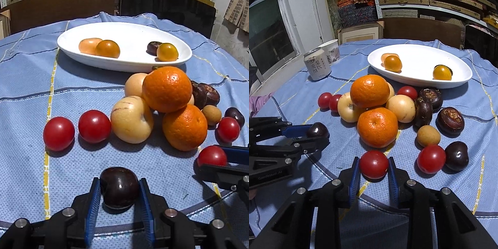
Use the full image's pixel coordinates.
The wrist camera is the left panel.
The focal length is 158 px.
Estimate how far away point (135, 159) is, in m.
0.147
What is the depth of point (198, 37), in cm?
39.1
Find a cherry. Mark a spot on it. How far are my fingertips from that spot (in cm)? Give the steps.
Where the fingertips would meet: pixel (118, 185), depth ≈ 13.1 cm
Cherry: pixel (119, 187), depth ≈ 10.5 cm
Forward = object depth - fingertip depth = 10.5 - 13.1 = -2.6 cm
Right of the fingertips ≈ 0.1 cm
Down from the fingertips ≈ -0.5 cm
Straight-line distance = √(forward² + right² + down²) = √((-2.6)² + 0.1² + (-0.5)²) = 2.6 cm
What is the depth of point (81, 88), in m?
0.193
